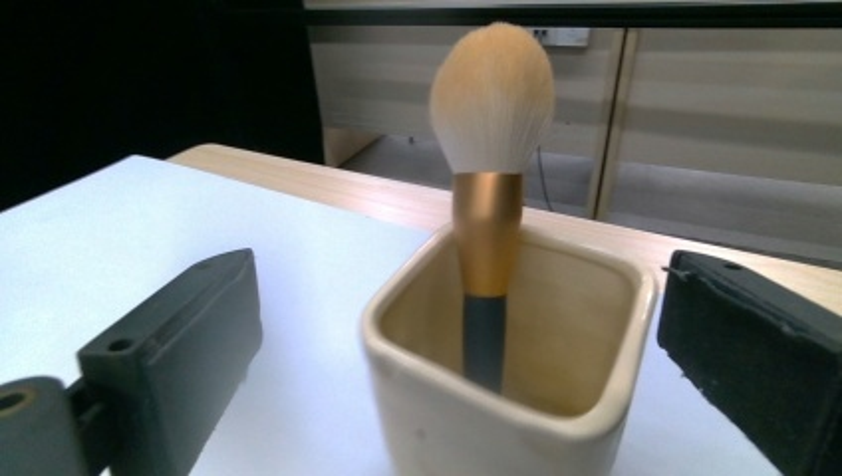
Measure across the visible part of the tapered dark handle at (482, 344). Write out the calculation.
Real size ≈ 1.5 cm
Endpoints: (463, 344), (503, 344)
Apparent size = 503 − 463 = 40 px
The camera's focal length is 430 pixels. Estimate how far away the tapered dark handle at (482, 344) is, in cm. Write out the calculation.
Depth = focal length × real size ÷ apparent size = 430 × 1.5 ÷ 40 = 16.1 cm
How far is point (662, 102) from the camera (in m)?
1.208
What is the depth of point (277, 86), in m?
1.324
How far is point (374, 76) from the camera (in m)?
1.561
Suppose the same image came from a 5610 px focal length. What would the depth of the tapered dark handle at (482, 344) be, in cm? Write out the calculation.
Depth = focal length × real size ÷ apparent size = 5610 × 1.5 ÷ 40 = 210.4 cm
